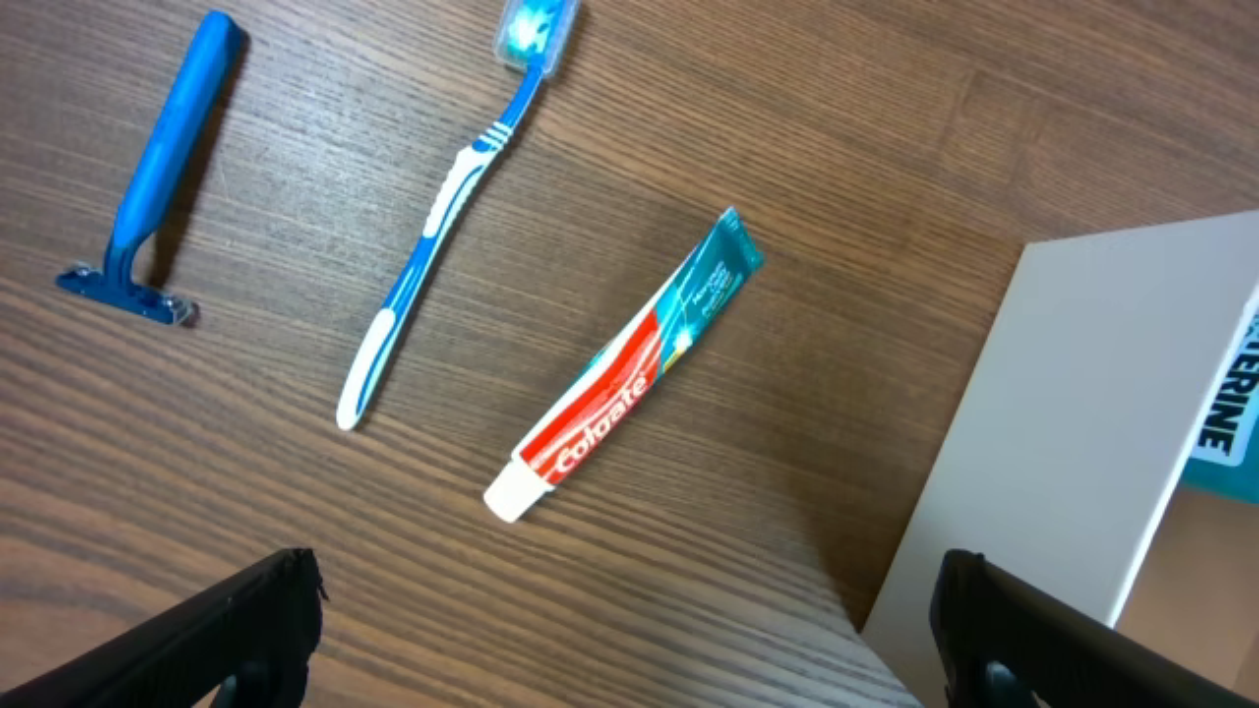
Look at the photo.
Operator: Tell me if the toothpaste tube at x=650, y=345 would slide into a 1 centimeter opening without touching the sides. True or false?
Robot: false
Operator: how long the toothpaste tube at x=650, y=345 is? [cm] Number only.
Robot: 14.2
